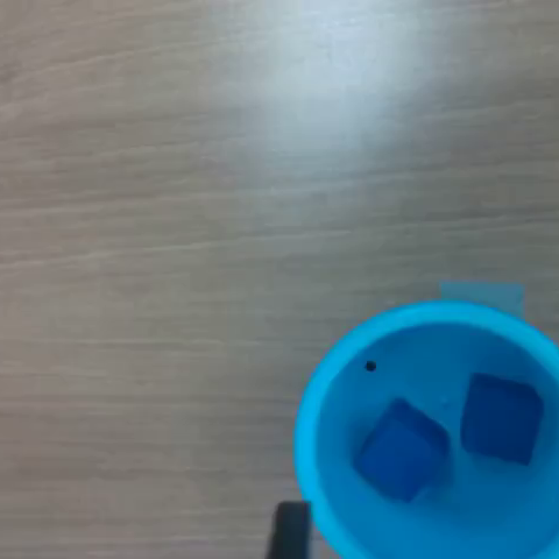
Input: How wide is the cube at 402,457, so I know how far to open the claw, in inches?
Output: My estimate is 1.2 in.
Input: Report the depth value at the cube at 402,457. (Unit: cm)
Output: It's about 27.9 cm away.
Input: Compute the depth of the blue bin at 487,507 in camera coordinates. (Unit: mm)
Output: It's roughly 280 mm from the lens.
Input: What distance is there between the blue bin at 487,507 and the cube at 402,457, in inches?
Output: Roughly 1.5 in.
